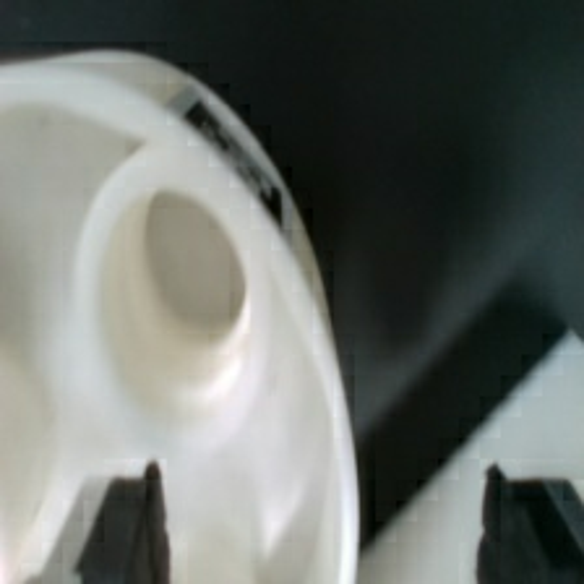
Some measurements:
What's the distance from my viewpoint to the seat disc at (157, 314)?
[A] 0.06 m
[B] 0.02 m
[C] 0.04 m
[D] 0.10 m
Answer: [D]
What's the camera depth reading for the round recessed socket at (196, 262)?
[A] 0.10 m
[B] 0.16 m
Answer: [A]
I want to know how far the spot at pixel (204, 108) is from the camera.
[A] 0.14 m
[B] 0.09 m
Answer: [B]
